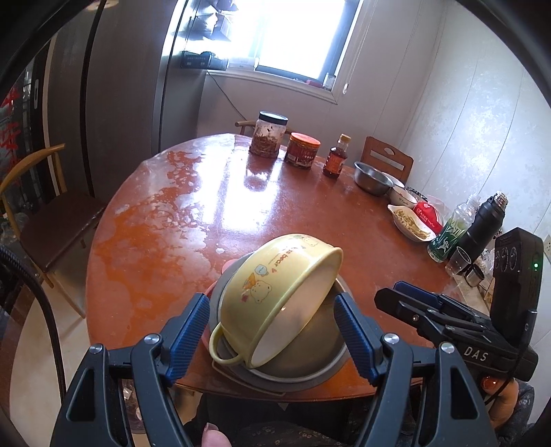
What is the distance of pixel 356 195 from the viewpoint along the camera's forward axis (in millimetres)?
616

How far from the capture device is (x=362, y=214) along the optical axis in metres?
0.531

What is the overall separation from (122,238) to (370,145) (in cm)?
141.1

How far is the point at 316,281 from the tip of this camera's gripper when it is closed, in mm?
62

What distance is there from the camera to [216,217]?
1.184 ft

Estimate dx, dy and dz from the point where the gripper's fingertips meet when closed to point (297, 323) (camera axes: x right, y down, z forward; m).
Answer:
(0.023, 0.042, 0.052)

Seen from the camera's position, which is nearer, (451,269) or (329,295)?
(329,295)

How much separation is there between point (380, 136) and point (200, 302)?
1719 millimetres

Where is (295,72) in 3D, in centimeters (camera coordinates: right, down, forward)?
(15.5, -116.5, 112.1)

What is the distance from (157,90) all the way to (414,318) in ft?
3.311

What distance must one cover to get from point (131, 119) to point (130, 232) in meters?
0.756

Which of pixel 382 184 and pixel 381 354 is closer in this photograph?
pixel 381 354

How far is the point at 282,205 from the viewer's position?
44.6cm

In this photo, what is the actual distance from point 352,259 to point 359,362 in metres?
0.326

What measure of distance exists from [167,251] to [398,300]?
0.286 metres

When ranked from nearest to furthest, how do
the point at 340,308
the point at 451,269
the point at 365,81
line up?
1. the point at 340,308
2. the point at 451,269
3. the point at 365,81

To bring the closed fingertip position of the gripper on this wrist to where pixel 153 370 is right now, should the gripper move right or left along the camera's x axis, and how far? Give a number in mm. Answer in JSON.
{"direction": "left", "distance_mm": 41}

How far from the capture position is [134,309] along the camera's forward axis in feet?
0.653

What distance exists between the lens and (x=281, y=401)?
17.5cm

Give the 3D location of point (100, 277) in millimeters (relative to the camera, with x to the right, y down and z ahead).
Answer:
(-230, 50, 207)

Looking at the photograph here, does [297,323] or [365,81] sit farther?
[365,81]

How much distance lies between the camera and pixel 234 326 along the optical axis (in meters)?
0.121

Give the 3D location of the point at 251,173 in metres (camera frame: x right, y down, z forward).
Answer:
(-0.056, -0.172, 0.525)

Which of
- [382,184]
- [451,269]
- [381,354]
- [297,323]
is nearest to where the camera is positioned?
[381,354]

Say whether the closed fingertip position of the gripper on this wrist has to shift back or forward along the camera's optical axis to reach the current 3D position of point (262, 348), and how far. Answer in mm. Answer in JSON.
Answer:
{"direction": "forward", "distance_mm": 26}

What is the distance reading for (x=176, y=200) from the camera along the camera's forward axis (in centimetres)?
36.5

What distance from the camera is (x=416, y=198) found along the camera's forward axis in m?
0.738
